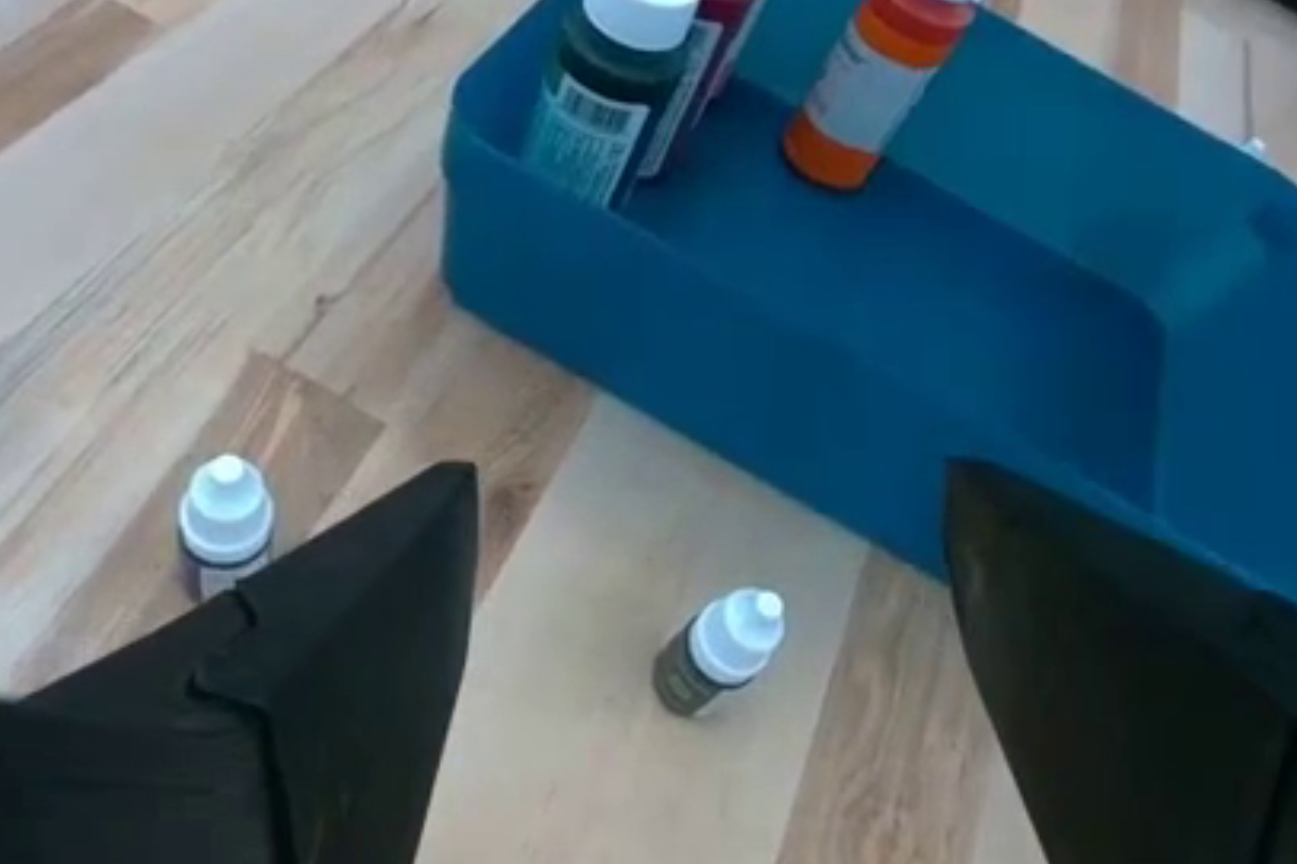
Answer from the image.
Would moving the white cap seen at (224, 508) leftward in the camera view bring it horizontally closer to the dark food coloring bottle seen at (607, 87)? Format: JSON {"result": "no"}
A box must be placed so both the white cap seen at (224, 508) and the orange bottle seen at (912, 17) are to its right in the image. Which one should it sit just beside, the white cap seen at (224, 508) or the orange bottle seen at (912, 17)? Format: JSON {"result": "the white cap"}
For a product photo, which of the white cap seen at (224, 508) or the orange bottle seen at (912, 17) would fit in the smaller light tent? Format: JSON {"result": "the white cap"}
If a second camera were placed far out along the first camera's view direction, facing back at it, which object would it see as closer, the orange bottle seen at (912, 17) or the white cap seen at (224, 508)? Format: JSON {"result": "the orange bottle"}
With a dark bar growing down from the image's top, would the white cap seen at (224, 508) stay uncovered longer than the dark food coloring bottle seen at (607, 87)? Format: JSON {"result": "yes"}
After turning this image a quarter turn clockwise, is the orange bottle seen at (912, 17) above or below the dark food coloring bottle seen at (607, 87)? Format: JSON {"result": "below"}
